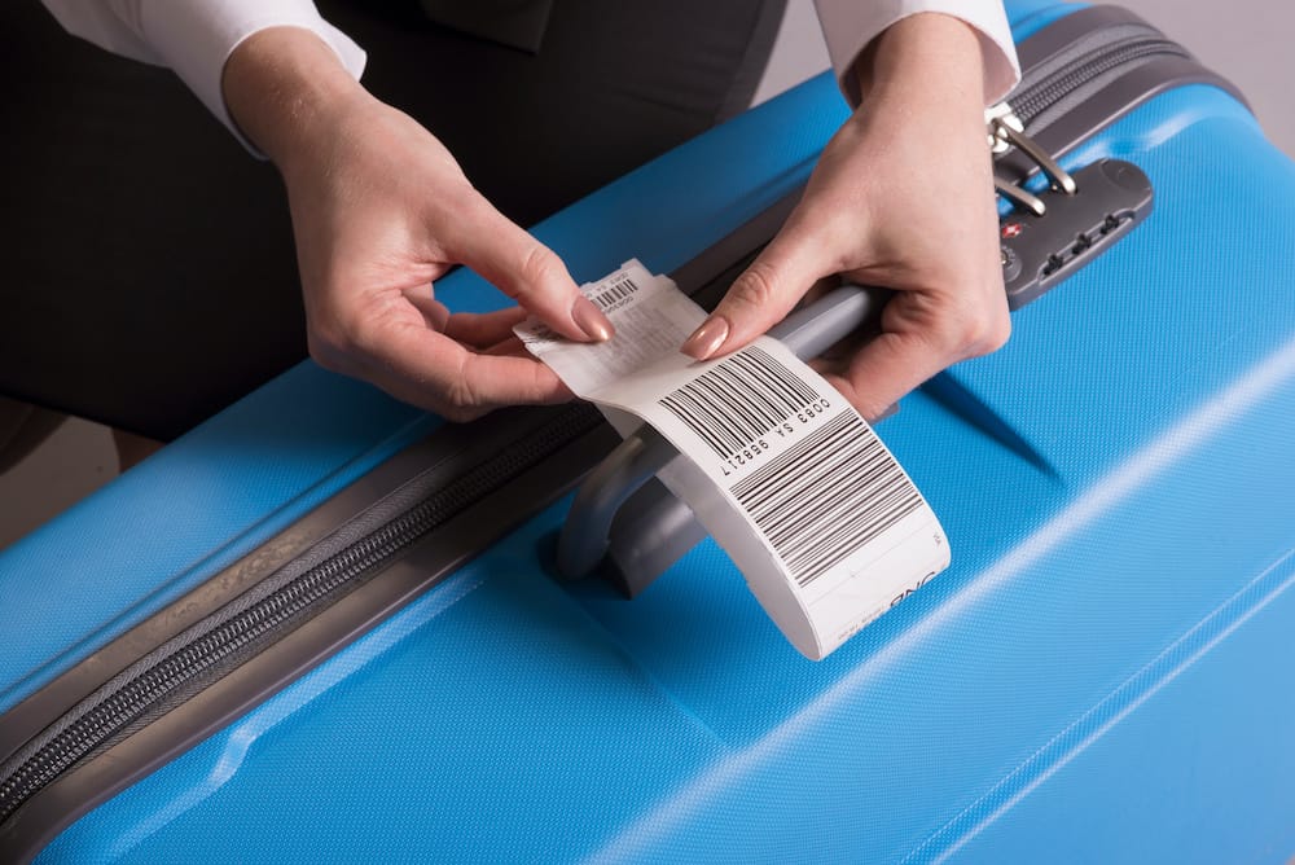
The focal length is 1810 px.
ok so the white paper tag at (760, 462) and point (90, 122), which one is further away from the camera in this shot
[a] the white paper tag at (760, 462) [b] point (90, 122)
b
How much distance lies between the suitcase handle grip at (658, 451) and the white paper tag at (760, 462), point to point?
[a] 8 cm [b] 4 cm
b
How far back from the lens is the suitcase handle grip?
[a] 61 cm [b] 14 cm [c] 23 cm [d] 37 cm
a
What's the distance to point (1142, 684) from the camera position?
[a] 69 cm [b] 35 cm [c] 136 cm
a
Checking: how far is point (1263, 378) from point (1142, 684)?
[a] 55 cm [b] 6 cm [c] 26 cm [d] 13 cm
d
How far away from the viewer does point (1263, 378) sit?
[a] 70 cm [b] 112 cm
a
